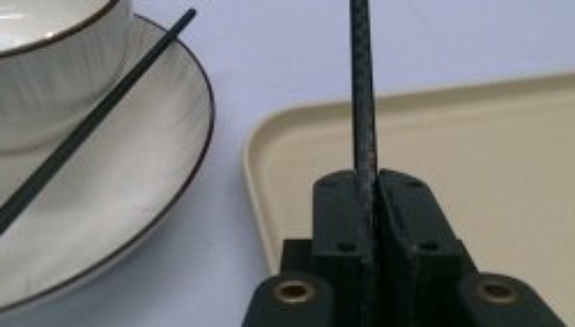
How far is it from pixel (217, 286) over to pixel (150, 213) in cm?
Looks like 3.8 cm.
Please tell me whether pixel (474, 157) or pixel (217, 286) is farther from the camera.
Pixel (474, 157) lies farther out.
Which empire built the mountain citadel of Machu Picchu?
Machu Picchu was built by the Inca Empire.
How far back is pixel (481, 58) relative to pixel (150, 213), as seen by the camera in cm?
It's 11.0 cm deeper.
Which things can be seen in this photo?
Bowl, plate, two black chopsticks, beige tray, black gripper
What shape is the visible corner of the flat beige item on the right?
The corner is smoothly rounded.
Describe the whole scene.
A black gripper holds a thin dark stick upright in front of a beige tray on a pale surface. To the left, a white bowl sits on a white plate with a dark rim, and another thin dark stick rests across the plate.
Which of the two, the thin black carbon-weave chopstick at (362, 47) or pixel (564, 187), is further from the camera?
It would be pixel (564, 187).
